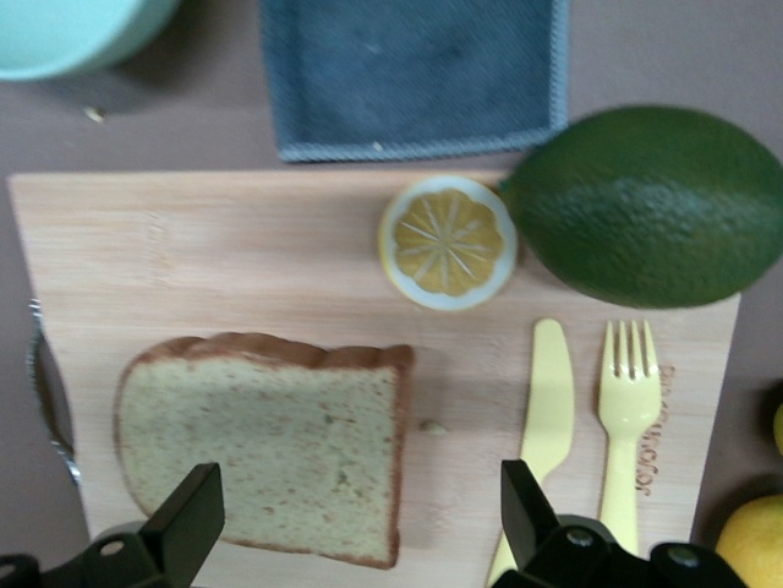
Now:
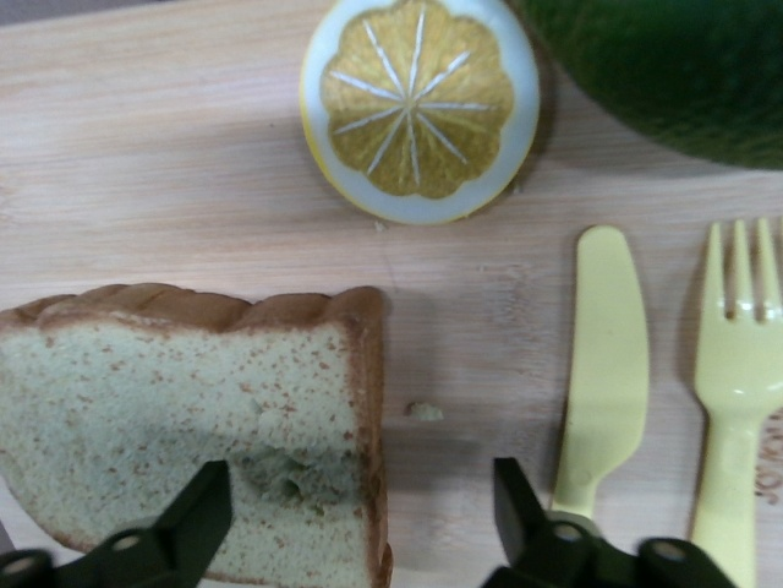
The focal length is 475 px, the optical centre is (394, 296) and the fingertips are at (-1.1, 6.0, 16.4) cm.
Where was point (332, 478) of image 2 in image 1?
[372, 470]
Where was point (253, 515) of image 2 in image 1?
[311, 497]
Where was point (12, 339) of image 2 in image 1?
[163, 366]
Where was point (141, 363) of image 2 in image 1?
[253, 386]
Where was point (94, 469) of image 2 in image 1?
[198, 461]
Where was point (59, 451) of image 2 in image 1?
[174, 447]
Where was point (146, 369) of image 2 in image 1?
[255, 390]
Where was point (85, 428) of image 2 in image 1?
[199, 430]
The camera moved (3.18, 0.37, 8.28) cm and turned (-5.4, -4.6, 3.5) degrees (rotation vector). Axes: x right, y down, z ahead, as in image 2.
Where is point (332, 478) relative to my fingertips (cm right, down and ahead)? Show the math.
Same point in image 1: (372, 470)
Lens distortion: small
With the camera's turn undone = (372, 470) rotated by (5.4, 4.6, -3.5) degrees = (419, 421)
Parallax in x = 419 − 332 = 87 px
Pixels from centre = 419 − 394 = 25 px
Depth = (focal length × move right − pixels from centre × move ahead) / parallax = (475 × 3.18 − 25 × 8.28) / 87 = (1510.5 − 207) / 87 = 1303.5 / 87 = 15.0 cm
Right of the camera = (x − centre x) × depth / focal length = (332 − 394) × 15.0 / 475 = -2.0 cm
Down from the camera = (y − centre y) × depth / focal length = (478 − 296) × 15.0 / 475 = 5.7 cm
Offset = (right, down, depth) − fingertips = (-2.0, 5.7, 15.0) − (-1.1, 6.0, 16.4) = (-0.9, -0.3, -1.4) cm
Between the fingers? yes
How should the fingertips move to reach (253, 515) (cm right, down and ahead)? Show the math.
Same point in image 1: (311, 497)
Lens distortion: small
With the camera's turn undone = (311, 497) rotated by (5.4, 4.6, -3.5) degrees = (363, 448)
Parallax in x = 363 − 253 = 110 px
Pixels from centre = 363 − 394 = -31 px
Depth = (focal length × move right − pixels from centre × move ahead) / parallax = (475 × 3.18 − (-31) × 8.28) / 110 = (1510.5 − (-256.68)) / 110 = 1767.18 / 110 = 16.1 cm
Right of the camera = (x − centre x) × depth / focal length = (253 − 394) × 16.1 / 475 = -4.8 cm
Down from the camera = (y − centre y) × depth / focal length = (515 − 296) × 16.1 / 475 = 7.4 cm
Offset = (right, down, depth) − fingertips = (-4.8, 7.4, 16.1) − (-1.1, 6.0, 16.4) = (-3.7, 1.4, -0.3) cm
Between the fingers? maybe
